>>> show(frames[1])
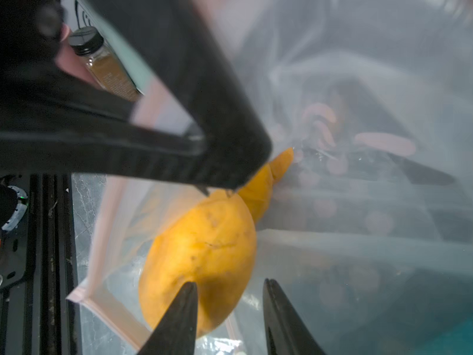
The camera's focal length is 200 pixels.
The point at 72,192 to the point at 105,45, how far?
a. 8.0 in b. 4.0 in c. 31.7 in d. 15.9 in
a
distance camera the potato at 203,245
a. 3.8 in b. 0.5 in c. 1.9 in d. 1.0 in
a
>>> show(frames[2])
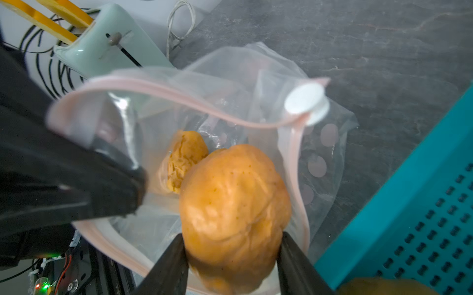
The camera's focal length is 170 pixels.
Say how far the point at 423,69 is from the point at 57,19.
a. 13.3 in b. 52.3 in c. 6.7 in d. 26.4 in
d
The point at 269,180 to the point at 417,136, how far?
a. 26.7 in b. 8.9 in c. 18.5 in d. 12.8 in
b
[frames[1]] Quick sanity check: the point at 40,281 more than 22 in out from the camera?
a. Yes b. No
b
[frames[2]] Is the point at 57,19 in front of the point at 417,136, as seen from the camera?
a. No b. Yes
a
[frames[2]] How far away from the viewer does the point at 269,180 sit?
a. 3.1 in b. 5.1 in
a
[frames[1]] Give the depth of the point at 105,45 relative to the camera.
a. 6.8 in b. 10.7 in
b
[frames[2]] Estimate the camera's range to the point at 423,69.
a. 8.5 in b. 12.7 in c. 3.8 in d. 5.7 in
a
